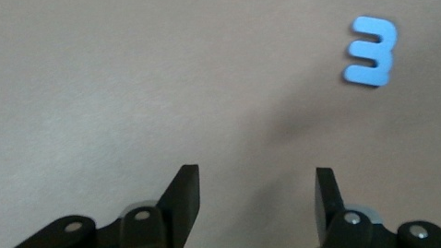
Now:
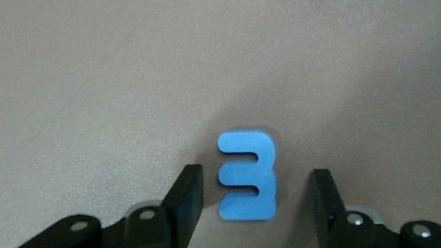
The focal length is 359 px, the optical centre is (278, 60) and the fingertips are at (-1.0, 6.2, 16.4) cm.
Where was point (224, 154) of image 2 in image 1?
[355, 33]
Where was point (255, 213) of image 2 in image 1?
[371, 79]
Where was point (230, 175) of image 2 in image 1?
[357, 49]
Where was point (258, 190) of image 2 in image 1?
[376, 63]
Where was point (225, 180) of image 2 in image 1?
[353, 52]
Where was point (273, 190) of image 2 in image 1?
[389, 66]
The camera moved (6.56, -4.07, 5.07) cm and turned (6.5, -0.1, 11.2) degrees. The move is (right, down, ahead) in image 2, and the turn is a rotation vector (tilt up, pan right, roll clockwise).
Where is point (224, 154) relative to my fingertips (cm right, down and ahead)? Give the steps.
Match in image 1: (355, 33)
Lens distortion: small
With the camera's turn undone = (355, 33) rotated by (-6.5, 0.1, -11.2) degrees = (353, 59)
Disparity in x = 353 - 224 = 129 px
Pixels from centre = 353 - 278 = 75 px
Depth = (focal length * move right - pixels from centre * move ahead) / disparity = (359 * 6.56 - 75 * 5.07) / 129 = (2355.04 - 380.25) / 129 = 1974.79 / 129 = 15.3 cm
Right of the camera = (x - centre x) * depth / focal length = (224 - 278) * 15.3 / 359 = -2.3 cm
Down from the camera = (y - centre y) * depth / focal length = (154 - 60) * 15.3 / 359 = 4.0 cm
From the fingertips = (right, down, depth) - fingertips = (-2.3, 4.0, 15.3) - (-1.0, 6.2, 16.4) = (-1.3, -2.2, -1.1) cm
Would the fingertips close on that exact spot? no
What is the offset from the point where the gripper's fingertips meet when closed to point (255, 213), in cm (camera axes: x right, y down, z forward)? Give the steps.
Match in image 1: (371, 79)
Lens distortion: small
With the camera's turn undone = (371, 79) rotated by (-6.5, 0.1, -11.2) degrees = (378, 101)
Disparity in x = 378 - 255 = 123 px
Pixels from centre = 378 - 278 = 100 px
Depth = (focal length * move right - pixels from centre * move ahead) / disparity = (359 * 6.56 - 100 * 5.07) / 123 = (2355.04 - 507) / 123 = 1848.04 / 123 = 15.0 cm
Right of the camera = (x - centre x) * depth / focal length = (255 - 278) * 15.0 / 359 = -1.0 cm
Down from the camera = (y - centre y) * depth / focal length = (213 - 60) * 15.0 / 359 = 6.4 cm
From the fingertips = (right, down, depth) - fingertips = (-1.0, 6.4, 15.0) - (-1.0, 6.2, 16.4) = (0.0, 0.2, -1.4) cm
Would the fingertips close on that exact spot? yes
